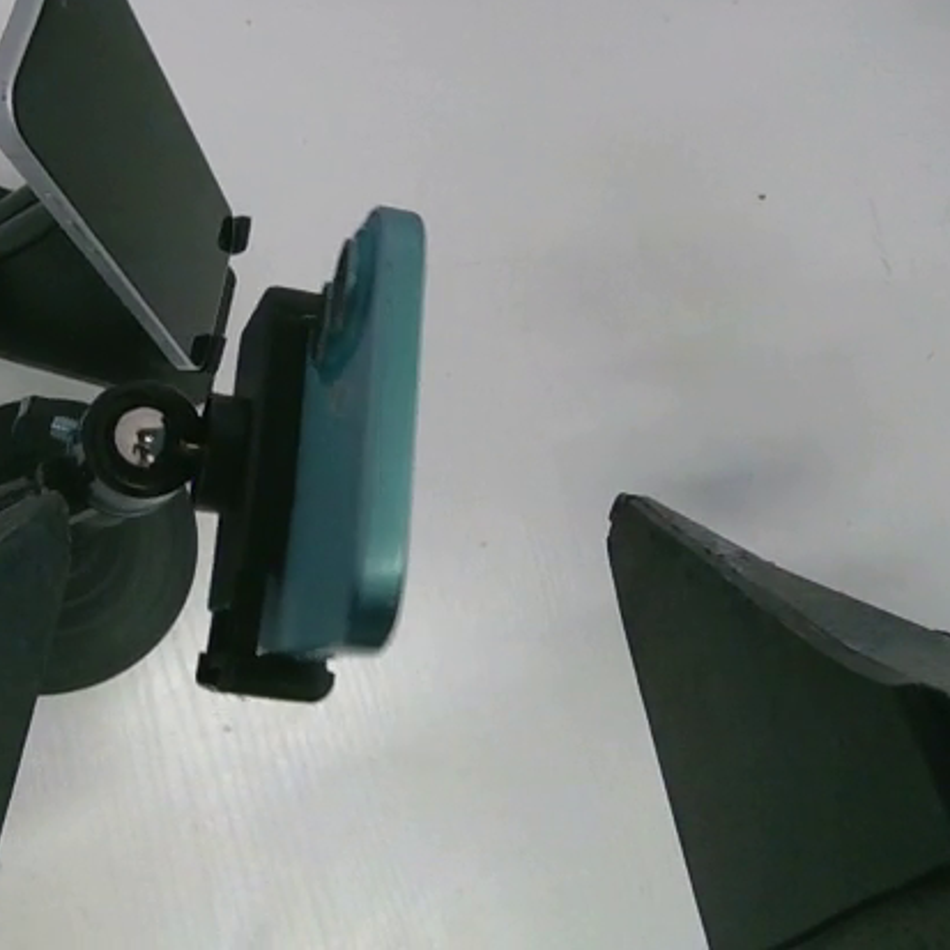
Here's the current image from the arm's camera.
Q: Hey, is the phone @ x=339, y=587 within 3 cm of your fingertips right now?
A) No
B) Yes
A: B
